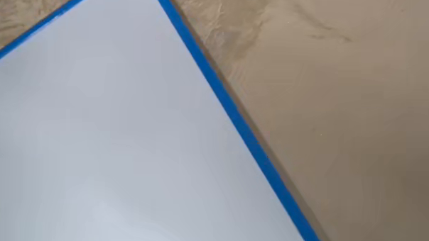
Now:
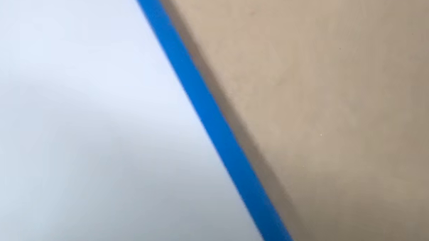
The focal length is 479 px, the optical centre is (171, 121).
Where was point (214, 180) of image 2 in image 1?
[289, 223]
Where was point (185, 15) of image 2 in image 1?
[274, 127]
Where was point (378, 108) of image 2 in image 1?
[383, 191]
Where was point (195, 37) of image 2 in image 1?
[280, 141]
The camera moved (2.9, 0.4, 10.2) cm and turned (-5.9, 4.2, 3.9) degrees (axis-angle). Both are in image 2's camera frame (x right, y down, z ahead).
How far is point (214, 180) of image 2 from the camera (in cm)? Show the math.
Same point in image 1: (289, 223)
Lens distortion: small, but non-square pixels can throw off triangulation
Estimated depth ≈ 12.2 cm
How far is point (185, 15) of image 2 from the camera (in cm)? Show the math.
Same point in image 1: (274, 127)
Lens distortion: small, but non-square pixels can throw off triangulation
Estimated depth ≈ 13.5 cm
